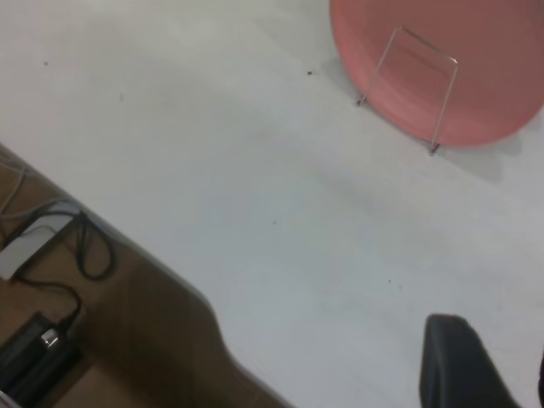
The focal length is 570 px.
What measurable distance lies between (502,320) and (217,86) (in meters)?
0.323

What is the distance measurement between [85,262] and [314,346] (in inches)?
41.13

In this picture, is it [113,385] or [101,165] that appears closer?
[101,165]

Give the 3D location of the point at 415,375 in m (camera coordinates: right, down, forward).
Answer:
(0.105, 0.126, 0.419)

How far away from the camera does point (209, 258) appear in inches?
17.98

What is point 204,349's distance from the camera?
125.7cm

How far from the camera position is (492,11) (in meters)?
0.438

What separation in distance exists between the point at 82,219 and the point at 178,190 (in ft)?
3.281

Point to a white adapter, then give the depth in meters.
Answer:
(23,246), 1.345 meters

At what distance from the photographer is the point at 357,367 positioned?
1.377 feet

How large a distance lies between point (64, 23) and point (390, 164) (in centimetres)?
34.7

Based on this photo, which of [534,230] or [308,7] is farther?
[308,7]

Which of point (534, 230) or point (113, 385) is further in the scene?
point (113, 385)

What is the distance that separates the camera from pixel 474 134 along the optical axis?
49.3 cm

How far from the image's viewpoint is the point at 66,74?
542mm

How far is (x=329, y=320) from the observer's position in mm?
436

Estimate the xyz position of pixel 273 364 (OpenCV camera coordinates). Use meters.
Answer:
(0.001, 0.118, 0.418)

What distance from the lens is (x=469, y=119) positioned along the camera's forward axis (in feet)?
1.628

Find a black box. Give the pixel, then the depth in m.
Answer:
(29, 354), 1.189 m
